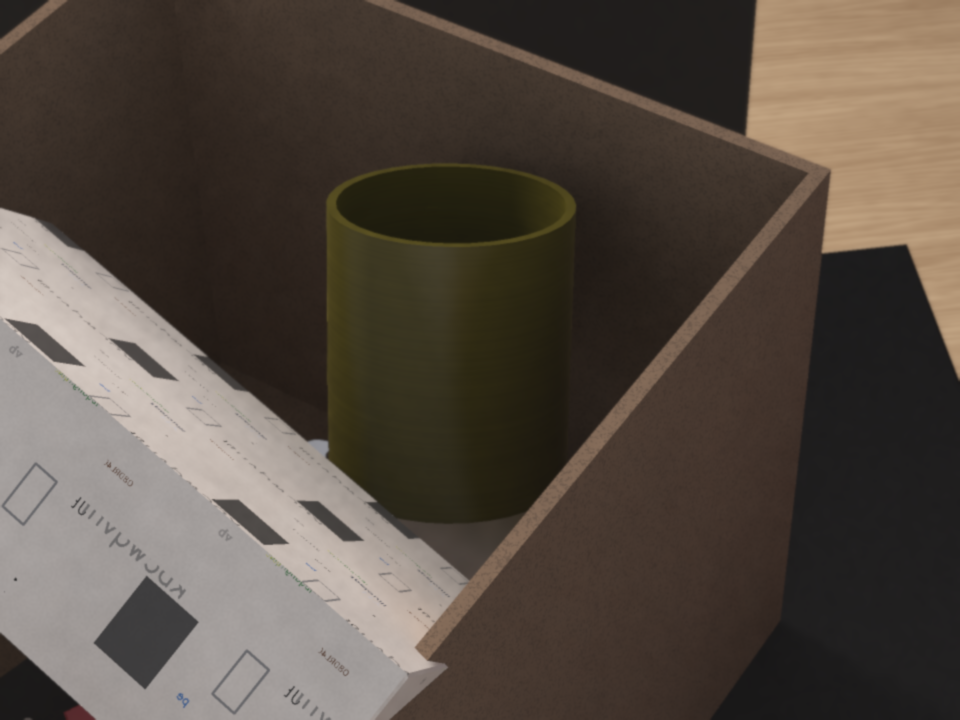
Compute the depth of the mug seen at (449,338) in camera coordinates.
~74.3 cm
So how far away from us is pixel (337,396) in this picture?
~77.5 cm
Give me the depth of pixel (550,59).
~135.3 cm
